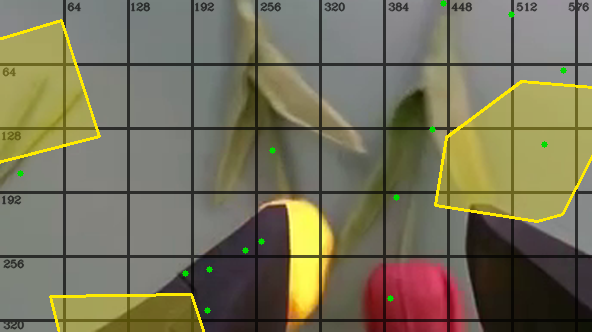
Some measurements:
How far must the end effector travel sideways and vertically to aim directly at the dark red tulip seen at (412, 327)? right by 1.3 cm, then down by 6.3 cm
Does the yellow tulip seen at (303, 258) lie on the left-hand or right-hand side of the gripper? left
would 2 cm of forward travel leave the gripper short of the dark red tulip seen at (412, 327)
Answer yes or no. yes
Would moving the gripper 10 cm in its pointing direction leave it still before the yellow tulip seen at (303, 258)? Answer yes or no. no
